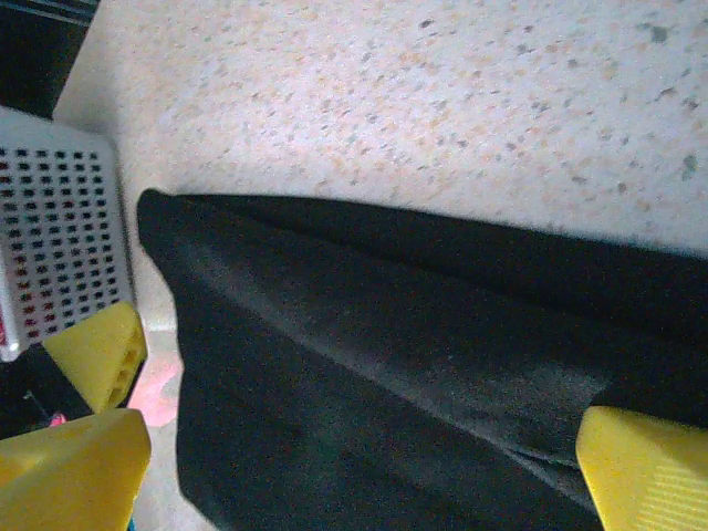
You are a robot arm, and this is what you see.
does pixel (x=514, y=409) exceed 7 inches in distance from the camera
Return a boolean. false
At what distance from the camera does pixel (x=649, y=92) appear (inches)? Pixel (x=649, y=92) sits about 4 inches away.
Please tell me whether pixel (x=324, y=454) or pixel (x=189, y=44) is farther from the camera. Pixel (x=189, y=44) is more distant.
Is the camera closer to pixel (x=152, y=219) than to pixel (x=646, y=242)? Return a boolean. false
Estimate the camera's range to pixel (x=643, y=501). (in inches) It's roughly 3 inches from the lens.
